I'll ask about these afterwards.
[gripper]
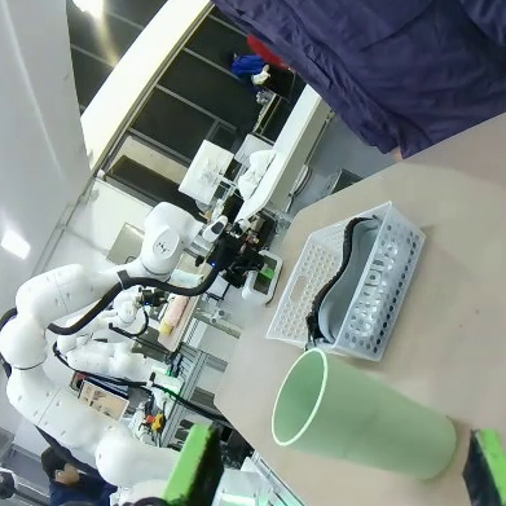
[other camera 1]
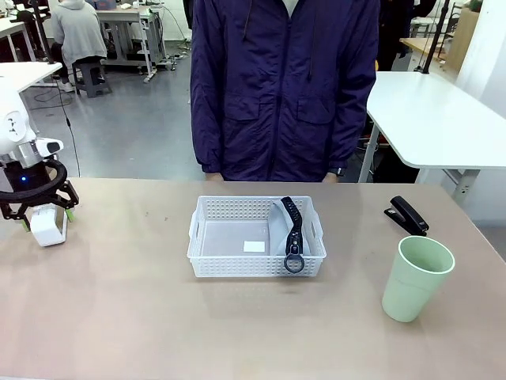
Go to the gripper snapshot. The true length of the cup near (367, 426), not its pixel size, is seventeen centimetres.
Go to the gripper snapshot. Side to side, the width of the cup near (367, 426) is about seven centimetres.
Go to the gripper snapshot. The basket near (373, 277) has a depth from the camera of sixty centimetres.
